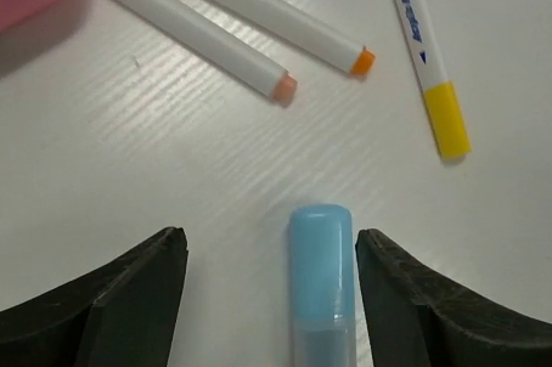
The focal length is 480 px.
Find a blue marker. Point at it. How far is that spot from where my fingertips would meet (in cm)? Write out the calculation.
Where the fingertips would meet: at (269, 237), depth ~ 14.9 cm
Blue marker: at (320, 349), depth ~ 17.7 cm
Ahead = object depth - fingertip depth = 17.7 - 14.9 = 2.8 cm
Right of the fingertips ~ 1.8 cm
Down from the fingertips ~ 4.5 cm
Total distance = sqrt(ahead**2 + right**2 + down**2) = sqrt(2.8**2 + 1.8**2 + 4.5**2) = 5.6 cm
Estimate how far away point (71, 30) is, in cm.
18.3
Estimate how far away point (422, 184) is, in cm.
20.0
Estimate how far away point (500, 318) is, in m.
0.077
